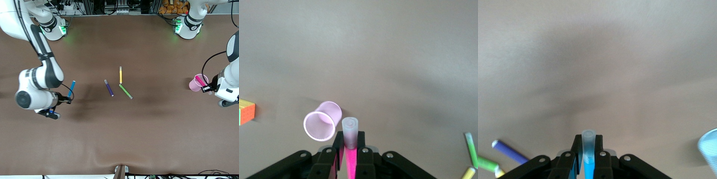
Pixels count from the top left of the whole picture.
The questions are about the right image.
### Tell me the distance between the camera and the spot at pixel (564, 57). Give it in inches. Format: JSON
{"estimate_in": 10}

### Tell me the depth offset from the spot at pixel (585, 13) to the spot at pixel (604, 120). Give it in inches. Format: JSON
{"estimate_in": 3}

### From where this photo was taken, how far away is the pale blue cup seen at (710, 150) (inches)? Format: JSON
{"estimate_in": 11}

